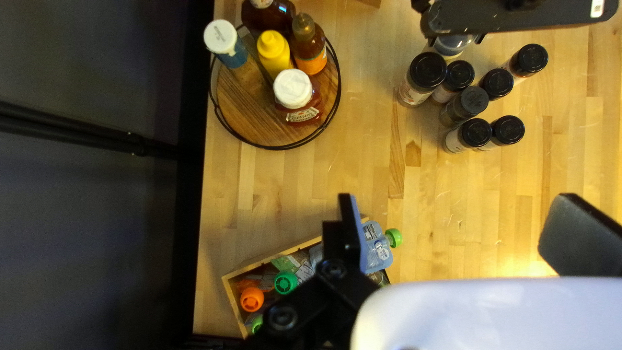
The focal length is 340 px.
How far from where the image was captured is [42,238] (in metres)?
0.500

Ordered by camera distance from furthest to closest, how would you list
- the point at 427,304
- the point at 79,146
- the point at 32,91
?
the point at 79,146, the point at 32,91, the point at 427,304

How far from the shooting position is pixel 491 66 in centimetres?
62.0

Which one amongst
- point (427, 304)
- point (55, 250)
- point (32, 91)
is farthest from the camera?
point (55, 250)

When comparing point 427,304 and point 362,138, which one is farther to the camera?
point 362,138

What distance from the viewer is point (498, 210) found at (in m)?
0.612

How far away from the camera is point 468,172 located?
619 millimetres

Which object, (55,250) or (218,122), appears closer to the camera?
(55,250)

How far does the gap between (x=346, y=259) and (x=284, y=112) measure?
441 mm

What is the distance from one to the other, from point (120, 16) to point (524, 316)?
0.790 meters

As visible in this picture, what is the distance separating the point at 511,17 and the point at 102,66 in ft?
2.100

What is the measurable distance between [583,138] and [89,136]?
0.863m

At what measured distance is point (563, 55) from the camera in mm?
610

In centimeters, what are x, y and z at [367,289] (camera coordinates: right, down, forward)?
(1.7, 3.1, 9.7)

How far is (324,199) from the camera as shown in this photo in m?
0.641

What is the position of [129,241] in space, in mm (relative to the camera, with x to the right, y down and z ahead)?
(-365, 122, 689)

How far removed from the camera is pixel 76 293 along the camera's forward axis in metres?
0.563

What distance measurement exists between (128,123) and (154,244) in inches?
10.80

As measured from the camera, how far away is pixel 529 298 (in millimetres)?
76

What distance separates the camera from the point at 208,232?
0.659m

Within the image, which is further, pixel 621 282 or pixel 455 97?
pixel 455 97

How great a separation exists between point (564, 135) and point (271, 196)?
0.542 metres

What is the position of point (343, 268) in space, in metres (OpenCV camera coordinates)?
(0.011, 0.027, 0.106)
